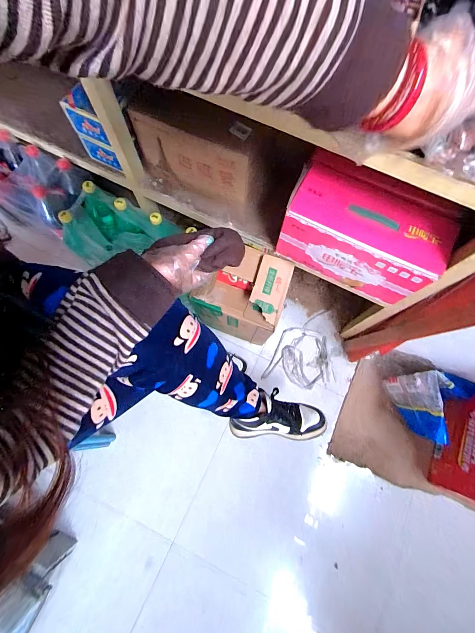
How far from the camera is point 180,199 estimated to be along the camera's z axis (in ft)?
2.46

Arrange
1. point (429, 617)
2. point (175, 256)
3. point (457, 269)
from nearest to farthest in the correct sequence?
point (175, 256), point (457, 269), point (429, 617)

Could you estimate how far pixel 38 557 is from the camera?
0.68 metres

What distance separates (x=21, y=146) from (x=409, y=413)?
4.549 ft

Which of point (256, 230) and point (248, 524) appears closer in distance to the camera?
point (256, 230)

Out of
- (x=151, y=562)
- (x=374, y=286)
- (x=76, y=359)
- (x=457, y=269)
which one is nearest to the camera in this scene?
(x=76, y=359)

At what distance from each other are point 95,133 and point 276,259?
518mm

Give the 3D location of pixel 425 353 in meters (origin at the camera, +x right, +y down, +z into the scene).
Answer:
(0.535, 0.104, 0.814)

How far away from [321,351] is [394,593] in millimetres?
794

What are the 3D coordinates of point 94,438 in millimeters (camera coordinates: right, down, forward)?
(-401, 344, 803)

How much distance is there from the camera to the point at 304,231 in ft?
1.87

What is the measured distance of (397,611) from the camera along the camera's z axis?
0.86 metres

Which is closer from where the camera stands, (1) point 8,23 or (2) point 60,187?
(1) point 8,23

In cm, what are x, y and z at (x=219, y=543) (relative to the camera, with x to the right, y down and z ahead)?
(-5.5, 70.9, 89.2)

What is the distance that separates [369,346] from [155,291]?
2.377 ft

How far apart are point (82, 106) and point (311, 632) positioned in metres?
2.60

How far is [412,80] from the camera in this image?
233 mm

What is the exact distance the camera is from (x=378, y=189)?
0.55m

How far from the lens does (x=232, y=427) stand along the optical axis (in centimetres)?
70.3

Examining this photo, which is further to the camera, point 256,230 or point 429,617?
point 429,617

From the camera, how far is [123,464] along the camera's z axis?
0.90 m

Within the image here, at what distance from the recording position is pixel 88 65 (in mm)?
195

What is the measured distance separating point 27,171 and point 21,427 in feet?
2.93
